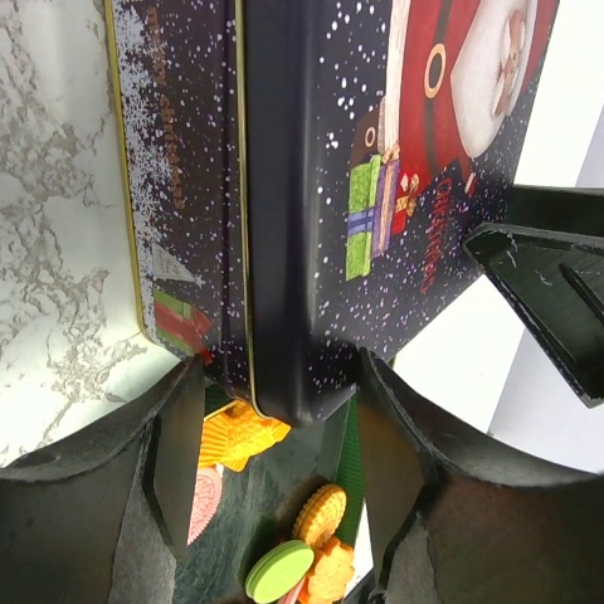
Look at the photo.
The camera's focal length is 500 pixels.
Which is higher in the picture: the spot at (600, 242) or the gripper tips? the spot at (600, 242)
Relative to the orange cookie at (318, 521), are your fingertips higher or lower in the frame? higher
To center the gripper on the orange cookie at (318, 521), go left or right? right
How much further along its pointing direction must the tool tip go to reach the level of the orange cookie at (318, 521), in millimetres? 12
